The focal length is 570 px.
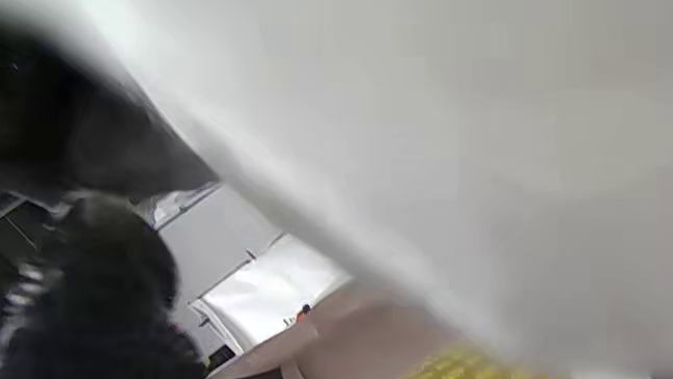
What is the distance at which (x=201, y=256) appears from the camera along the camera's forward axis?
3.948 metres

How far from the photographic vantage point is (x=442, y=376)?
1.271 feet

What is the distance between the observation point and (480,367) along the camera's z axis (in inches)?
14.83

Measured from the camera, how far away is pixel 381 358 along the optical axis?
93.2cm

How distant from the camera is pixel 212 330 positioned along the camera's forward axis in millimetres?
3946

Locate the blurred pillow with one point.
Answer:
[570,97]
